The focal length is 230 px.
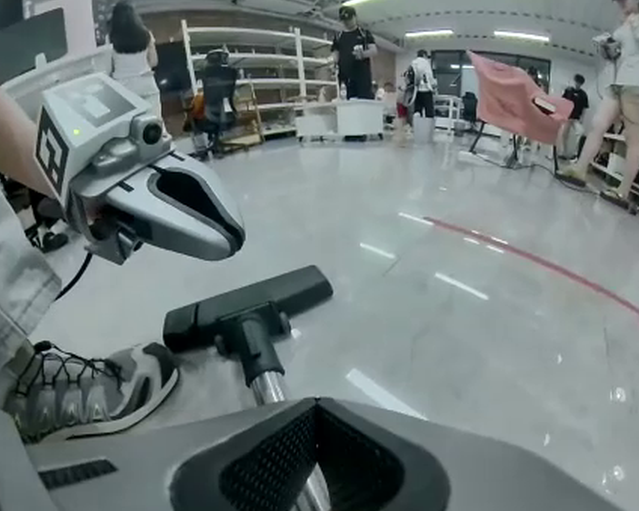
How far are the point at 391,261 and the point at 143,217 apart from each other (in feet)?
1.264

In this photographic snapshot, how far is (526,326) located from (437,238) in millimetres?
267

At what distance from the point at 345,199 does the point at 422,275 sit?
0.428 meters

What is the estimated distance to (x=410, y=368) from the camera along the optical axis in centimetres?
23.4

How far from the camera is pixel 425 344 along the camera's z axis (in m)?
0.259

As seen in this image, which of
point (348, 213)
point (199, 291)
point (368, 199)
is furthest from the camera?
point (368, 199)

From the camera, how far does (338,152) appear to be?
169.7 cm

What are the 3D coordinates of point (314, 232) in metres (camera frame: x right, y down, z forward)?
(-0.013, -0.055, 0.547)

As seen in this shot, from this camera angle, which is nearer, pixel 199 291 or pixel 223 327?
pixel 223 327

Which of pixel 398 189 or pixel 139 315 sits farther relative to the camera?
pixel 398 189

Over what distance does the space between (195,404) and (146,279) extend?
1.201 ft

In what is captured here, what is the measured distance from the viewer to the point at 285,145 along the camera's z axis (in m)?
2.662

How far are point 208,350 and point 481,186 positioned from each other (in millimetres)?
1117

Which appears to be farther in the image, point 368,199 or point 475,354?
point 368,199

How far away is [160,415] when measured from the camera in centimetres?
19.5

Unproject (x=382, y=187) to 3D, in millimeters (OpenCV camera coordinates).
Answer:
(233, -258, 837)

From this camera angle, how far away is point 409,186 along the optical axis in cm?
84.5

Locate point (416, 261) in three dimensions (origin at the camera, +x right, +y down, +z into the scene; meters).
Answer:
(0.184, 0.009, 0.413)

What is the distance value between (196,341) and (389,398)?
0.251 metres

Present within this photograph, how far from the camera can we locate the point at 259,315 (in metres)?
0.275

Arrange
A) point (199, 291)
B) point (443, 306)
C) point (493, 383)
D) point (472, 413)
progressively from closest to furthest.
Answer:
point (472, 413) → point (493, 383) → point (443, 306) → point (199, 291)

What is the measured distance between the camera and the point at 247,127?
3428 mm

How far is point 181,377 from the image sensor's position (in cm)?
24.0
